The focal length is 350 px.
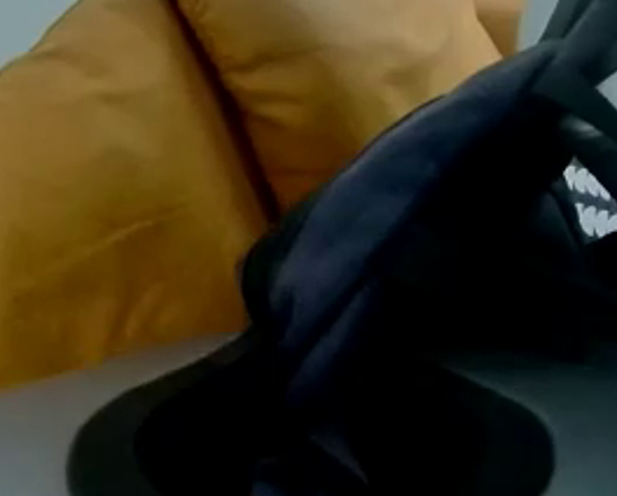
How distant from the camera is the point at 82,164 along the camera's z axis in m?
0.141

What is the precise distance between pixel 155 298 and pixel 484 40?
1.625 feet

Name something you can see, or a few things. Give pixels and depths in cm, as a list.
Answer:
- orange pillows (59, 221): 13.4 cm

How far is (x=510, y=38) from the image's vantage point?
0.461m

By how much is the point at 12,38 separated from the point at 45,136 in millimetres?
170

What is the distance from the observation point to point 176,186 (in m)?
0.179

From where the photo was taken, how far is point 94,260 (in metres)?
0.146

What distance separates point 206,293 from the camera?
197 millimetres

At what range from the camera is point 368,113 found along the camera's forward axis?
21.3 cm

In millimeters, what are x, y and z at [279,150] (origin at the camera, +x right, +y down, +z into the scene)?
(-19, -63, 222)

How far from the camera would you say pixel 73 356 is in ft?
0.452

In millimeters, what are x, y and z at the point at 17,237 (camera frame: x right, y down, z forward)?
(-119, 2, 121)

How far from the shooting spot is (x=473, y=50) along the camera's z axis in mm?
336

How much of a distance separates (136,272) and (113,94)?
0.090m

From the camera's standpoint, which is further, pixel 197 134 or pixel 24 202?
pixel 197 134

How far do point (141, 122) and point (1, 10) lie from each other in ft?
0.615

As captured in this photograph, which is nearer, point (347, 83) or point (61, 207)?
point (61, 207)

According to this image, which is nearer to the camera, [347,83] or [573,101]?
[573,101]
